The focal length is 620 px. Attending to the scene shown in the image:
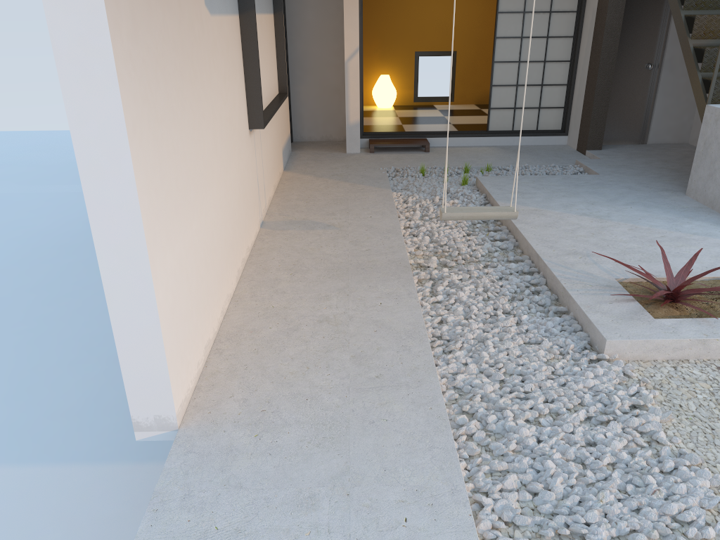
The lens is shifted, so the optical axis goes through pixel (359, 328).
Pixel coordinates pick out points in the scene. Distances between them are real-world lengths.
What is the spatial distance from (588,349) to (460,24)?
803 centimetres

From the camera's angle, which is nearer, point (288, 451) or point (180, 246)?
point (288, 451)

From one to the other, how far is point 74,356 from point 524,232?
131 inches

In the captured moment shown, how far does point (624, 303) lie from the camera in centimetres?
334

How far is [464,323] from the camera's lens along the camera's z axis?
10.9ft

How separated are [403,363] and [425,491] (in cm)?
87

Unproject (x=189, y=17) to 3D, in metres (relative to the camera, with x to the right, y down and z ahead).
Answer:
(-0.75, -1.38, 2.74)

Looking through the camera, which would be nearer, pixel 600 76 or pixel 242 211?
pixel 242 211

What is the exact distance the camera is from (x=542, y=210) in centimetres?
491

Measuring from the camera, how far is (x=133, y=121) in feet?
6.58

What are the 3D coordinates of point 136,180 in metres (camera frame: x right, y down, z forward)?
(-0.73, -0.48, 2.02)

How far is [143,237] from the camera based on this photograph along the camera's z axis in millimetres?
2105

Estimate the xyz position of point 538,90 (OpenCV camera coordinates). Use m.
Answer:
(2.15, -2.87, 7.47)

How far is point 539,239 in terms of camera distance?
14.1 ft

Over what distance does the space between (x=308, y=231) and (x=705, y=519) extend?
333cm

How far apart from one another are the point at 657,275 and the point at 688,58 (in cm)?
265

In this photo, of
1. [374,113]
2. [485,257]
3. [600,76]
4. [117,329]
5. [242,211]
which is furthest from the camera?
[374,113]

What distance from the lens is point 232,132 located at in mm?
3703

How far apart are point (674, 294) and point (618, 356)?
658 millimetres

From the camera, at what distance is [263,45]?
4978 millimetres

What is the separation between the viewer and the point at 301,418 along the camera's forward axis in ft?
8.26

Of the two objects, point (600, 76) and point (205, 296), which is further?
point (600, 76)

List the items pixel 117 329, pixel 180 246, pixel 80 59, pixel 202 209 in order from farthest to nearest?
1. pixel 202 209
2. pixel 180 246
3. pixel 117 329
4. pixel 80 59
